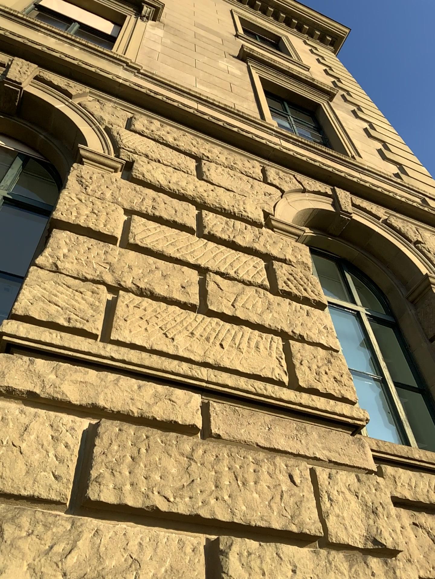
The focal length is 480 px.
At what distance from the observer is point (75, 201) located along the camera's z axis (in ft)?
12.5

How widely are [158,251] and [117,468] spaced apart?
6.23ft

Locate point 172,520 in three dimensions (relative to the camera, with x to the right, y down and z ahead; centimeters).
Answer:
(-21, 113, 230)

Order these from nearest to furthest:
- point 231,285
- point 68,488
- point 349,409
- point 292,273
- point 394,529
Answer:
point 68,488
point 394,529
point 349,409
point 231,285
point 292,273

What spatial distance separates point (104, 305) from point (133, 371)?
0.52 m

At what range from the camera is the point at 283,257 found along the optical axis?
458cm

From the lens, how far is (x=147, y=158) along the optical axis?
16.1 ft

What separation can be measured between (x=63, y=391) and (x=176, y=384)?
69 centimetres

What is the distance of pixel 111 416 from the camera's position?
260 centimetres

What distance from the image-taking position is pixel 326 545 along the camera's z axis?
8.25 feet

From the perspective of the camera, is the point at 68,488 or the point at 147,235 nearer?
the point at 68,488

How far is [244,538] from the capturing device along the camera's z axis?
93.6 inches

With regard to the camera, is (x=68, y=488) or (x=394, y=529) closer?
(x=68, y=488)

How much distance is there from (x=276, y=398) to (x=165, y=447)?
93cm

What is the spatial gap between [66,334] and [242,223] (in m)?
2.43

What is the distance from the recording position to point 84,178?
4.12m

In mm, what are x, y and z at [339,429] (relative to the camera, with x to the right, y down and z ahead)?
(835, 988, 3270)

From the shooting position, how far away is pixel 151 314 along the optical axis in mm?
3250

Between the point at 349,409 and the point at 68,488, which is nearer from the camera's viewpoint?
the point at 68,488

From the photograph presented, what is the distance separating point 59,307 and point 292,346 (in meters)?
1.70

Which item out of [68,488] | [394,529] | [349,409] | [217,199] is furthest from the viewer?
[217,199]

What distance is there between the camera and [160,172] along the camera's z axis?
481 centimetres

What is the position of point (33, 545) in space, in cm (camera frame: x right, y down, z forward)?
(-73, 104, 193)
